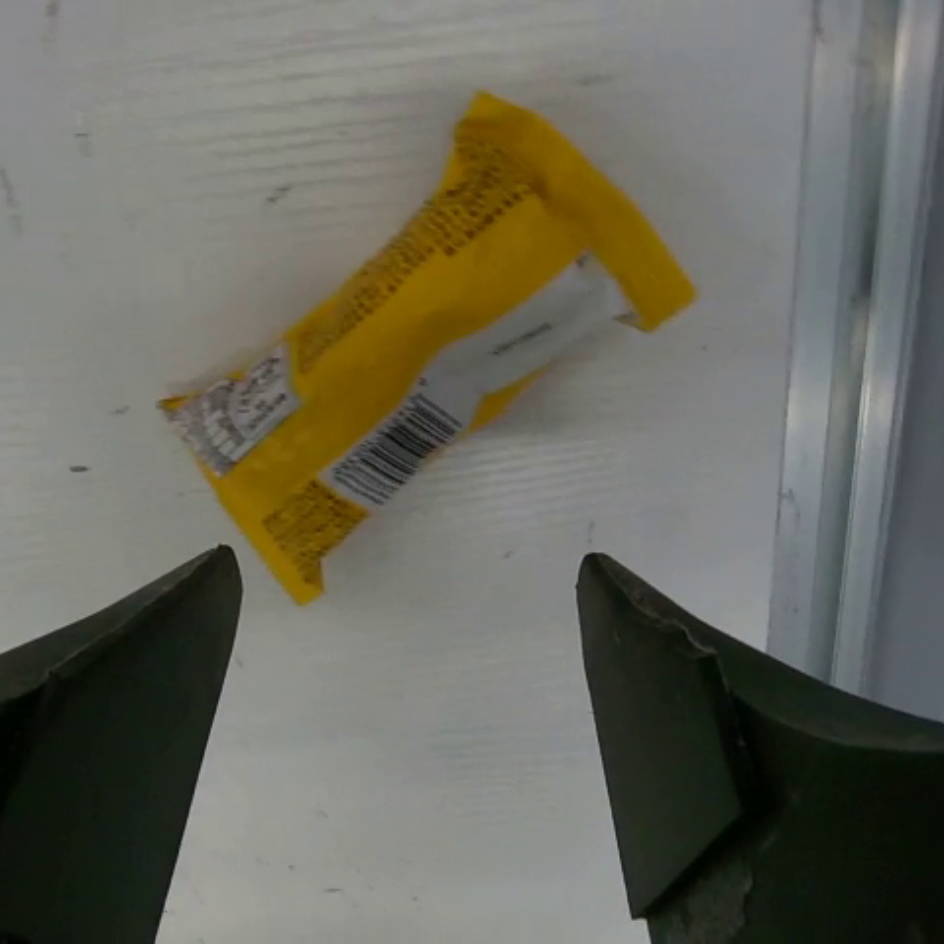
[INFO] hand lateral shift for the metal rail at (852, 294): 11.3 cm right
[INFO] the metal rail at (852, 294) depth along approach from the fingertips: 8.3 cm
